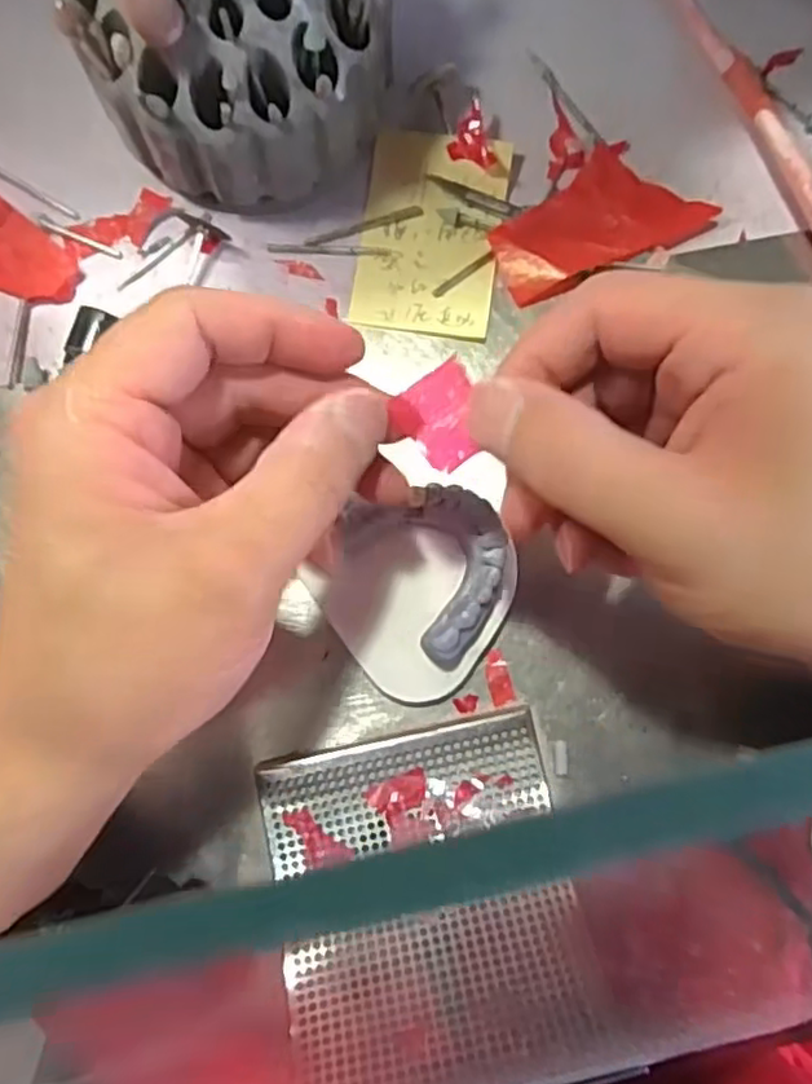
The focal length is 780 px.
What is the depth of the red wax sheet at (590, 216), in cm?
29.1
